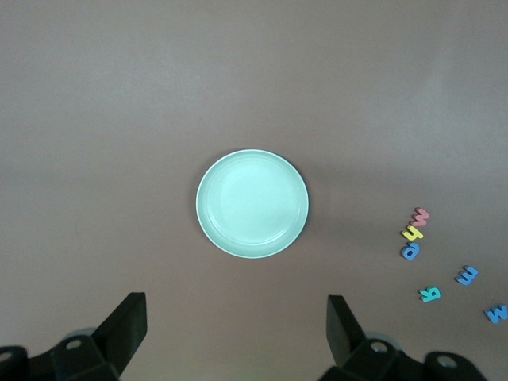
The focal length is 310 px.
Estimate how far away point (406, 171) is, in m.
0.558
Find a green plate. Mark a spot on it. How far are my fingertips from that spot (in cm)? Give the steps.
Where the fingertips would meet: pixel (237, 310), depth ≈ 16.4 cm
Green plate: pixel (252, 205), depth ≈ 56.9 cm
Ahead = object depth - fingertip depth = 56.9 - 16.4 = 40.5 cm
Right of the fingertips ≈ 0.2 cm
Down from the fingertips ≈ -4.2 cm
Distance = √(ahead² + right² + down²) = √(40.5² + 0.2² + (-4.2)²) = 40.7 cm
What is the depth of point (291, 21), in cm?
50.5
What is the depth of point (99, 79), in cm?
52.4
